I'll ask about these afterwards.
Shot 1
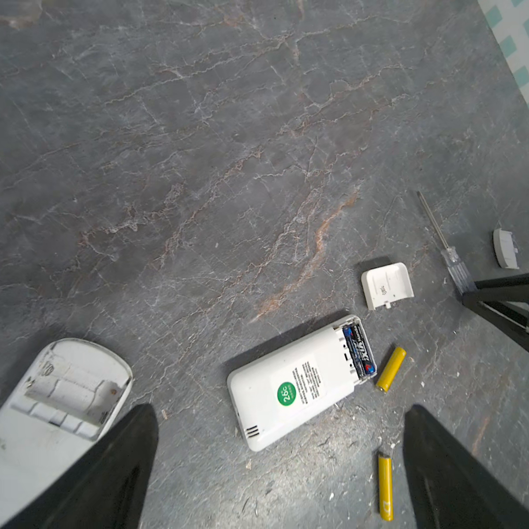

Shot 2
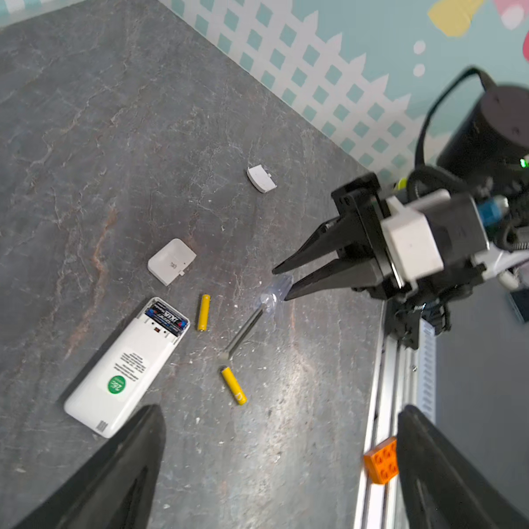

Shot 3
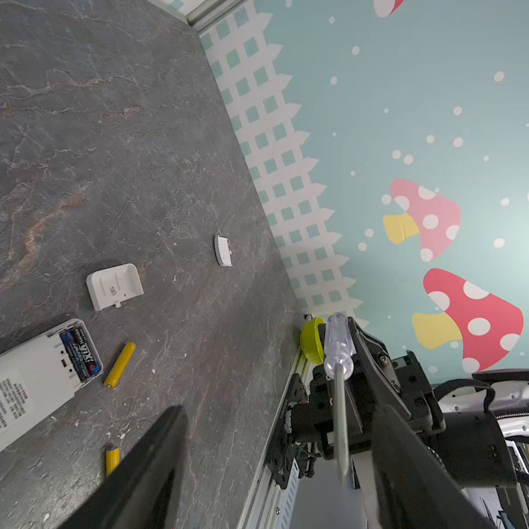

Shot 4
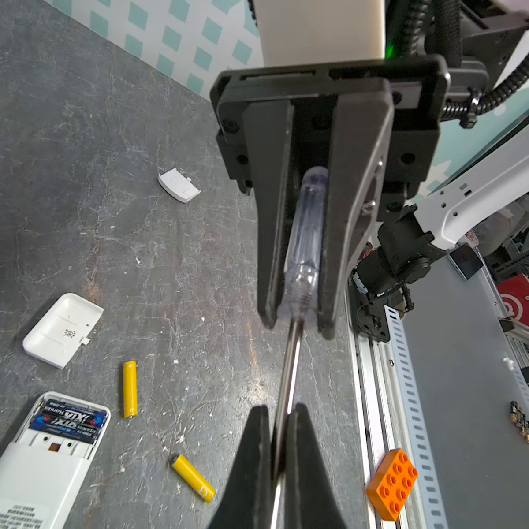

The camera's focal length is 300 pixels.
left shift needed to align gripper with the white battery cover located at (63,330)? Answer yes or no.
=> Yes
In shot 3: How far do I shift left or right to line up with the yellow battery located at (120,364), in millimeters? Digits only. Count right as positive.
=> -151
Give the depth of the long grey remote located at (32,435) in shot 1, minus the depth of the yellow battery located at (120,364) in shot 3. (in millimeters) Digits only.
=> -126
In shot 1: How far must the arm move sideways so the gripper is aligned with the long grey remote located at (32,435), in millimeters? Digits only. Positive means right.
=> -136
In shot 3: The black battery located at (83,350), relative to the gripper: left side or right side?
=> left
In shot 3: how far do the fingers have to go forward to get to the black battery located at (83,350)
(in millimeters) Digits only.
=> 138
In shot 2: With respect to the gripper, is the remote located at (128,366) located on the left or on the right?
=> left
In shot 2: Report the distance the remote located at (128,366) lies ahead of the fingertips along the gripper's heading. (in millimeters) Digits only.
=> 161
